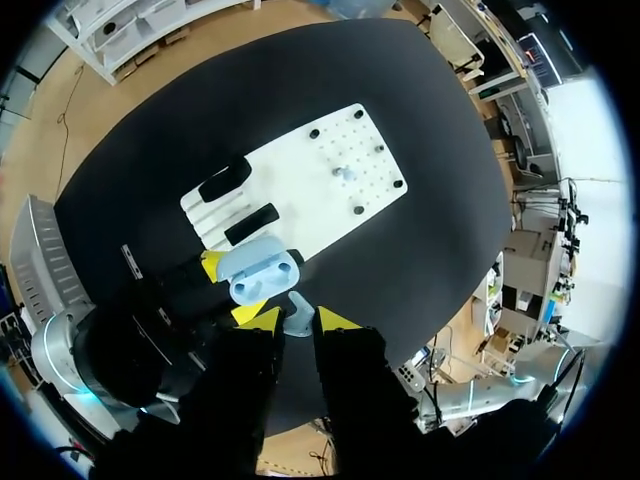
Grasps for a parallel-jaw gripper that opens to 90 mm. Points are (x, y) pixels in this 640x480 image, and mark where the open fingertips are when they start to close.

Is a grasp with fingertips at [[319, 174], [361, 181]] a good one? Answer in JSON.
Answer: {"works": true}

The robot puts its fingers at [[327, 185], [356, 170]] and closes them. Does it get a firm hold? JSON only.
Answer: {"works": true}

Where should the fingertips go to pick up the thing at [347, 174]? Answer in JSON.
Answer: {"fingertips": [[335, 154], [349, 196]]}

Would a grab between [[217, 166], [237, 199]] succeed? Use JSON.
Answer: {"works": true}

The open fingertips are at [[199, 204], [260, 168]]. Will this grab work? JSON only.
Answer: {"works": true}

